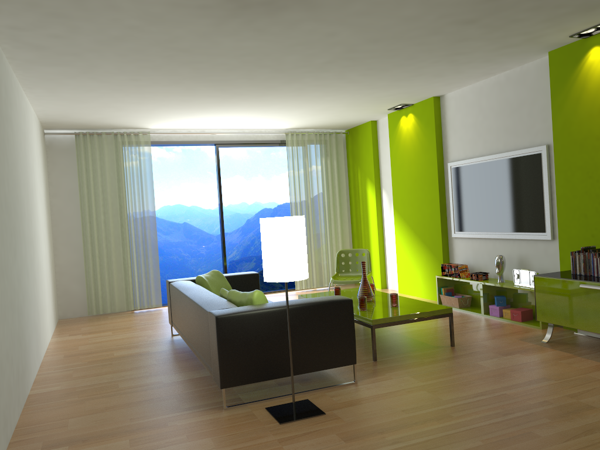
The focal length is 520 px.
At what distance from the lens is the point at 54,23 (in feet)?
11.4

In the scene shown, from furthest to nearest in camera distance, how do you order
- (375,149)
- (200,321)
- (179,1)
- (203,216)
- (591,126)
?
(203,216)
(375,149)
(591,126)
(200,321)
(179,1)

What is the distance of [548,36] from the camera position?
14.6 feet

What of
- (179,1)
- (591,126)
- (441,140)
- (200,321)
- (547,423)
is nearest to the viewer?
(547,423)

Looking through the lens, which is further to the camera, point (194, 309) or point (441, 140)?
point (441, 140)

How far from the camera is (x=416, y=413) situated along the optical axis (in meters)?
3.15

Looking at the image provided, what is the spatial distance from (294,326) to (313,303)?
8.2 inches

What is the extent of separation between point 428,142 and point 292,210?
261 cm

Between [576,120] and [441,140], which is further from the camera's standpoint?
[441,140]

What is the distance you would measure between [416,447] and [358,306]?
227 cm

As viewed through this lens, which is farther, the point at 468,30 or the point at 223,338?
the point at 468,30

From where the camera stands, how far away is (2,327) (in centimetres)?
314

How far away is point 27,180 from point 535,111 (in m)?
5.00

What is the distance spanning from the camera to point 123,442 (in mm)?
3012

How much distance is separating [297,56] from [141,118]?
3.04 metres

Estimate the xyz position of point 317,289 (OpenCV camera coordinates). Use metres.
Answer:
(0.28, 1.06, 8.53)

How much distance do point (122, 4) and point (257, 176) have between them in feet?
36.8

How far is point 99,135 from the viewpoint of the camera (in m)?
7.37

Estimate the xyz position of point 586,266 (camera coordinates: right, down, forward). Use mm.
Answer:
(2418, 348, 4381)

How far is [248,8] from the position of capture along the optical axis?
3.44m

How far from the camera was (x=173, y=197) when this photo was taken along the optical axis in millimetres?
13928

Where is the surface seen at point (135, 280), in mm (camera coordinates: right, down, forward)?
(-2378, 807, 7492)

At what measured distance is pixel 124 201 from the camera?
293 inches
